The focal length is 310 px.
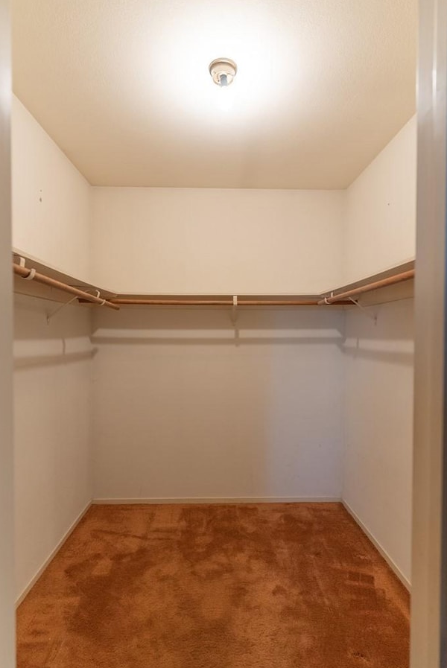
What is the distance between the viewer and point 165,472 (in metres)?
2.58

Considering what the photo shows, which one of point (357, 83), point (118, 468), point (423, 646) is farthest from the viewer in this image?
point (118, 468)

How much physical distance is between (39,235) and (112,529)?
2069mm

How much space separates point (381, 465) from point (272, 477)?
932 mm

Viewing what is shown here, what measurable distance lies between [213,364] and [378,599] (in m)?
1.79

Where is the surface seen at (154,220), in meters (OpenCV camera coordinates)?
(-0.58, -0.96, 2.61)

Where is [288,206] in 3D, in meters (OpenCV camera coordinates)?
(0.56, -1.08, 2.64)

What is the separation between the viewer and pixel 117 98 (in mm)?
1599

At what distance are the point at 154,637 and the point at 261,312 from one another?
2127 millimetres

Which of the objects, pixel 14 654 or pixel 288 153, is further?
pixel 288 153

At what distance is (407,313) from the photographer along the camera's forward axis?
1768mm

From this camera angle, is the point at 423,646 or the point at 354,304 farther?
the point at 354,304

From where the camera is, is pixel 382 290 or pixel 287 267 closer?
pixel 382 290

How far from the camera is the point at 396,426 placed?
1.85 metres

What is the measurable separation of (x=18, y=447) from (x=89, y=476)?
108 cm

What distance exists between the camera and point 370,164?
87.0 inches

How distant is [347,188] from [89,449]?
3.06m

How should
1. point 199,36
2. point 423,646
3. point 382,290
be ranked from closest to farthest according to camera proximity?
point 423,646 → point 199,36 → point 382,290

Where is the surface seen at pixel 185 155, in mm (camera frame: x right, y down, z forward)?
(-260, -1209, 2111)

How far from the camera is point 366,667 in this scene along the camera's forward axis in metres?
1.29

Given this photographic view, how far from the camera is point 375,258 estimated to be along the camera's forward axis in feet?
7.01

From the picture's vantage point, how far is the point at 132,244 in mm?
2601

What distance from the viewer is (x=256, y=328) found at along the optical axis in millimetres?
2632
